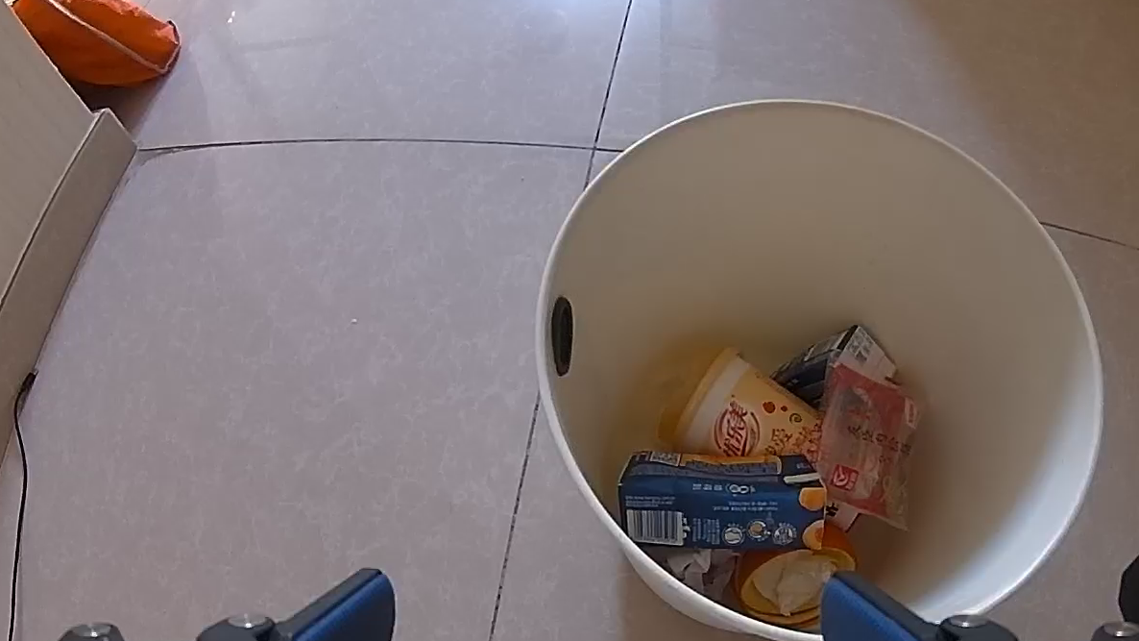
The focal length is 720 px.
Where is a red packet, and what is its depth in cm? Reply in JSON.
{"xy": [869, 416], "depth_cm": 38.9}
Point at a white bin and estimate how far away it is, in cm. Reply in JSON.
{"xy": [758, 225], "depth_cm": 37.0}
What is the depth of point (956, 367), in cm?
36.3
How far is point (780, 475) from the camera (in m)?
0.381
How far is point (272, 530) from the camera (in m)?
0.484
